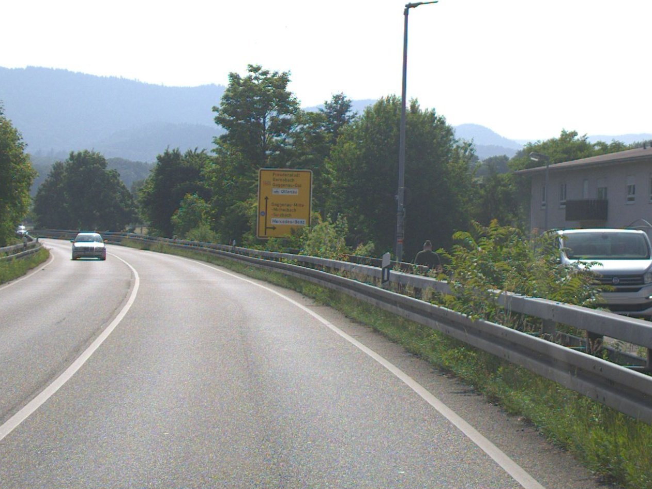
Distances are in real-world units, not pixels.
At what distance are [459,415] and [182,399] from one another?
107 inches

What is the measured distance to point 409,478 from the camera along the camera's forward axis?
11048 mm

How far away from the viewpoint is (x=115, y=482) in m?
10.6

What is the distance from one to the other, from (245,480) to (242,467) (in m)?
0.57

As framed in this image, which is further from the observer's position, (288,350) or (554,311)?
(288,350)

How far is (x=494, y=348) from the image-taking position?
58.4ft

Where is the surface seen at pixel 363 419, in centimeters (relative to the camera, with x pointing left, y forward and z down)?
(-30, 1431, 141)

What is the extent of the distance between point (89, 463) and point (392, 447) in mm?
2218

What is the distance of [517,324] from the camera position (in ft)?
55.6

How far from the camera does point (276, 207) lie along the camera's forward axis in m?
76.5

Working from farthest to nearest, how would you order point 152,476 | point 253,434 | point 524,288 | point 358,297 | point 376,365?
point 358,297 → point 376,365 → point 524,288 → point 253,434 → point 152,476

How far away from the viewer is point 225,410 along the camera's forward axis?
1497 cm

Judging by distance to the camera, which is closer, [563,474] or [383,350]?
[563,474]

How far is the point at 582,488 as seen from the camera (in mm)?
10530

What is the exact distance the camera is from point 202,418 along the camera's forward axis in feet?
47.0

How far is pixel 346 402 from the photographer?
1557 cm

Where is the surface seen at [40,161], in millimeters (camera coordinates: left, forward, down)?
(11980, 74117, -3452)

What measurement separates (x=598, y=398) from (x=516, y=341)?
343cm

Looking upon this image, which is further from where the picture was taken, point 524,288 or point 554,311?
point 524,288

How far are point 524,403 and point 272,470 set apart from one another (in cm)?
423

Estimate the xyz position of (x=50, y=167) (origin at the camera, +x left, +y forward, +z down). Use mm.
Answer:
(11594, 74367, -3231)

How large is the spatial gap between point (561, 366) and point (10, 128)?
64.2 metres

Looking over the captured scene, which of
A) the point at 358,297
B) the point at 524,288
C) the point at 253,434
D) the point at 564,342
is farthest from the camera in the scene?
the point at 358,297
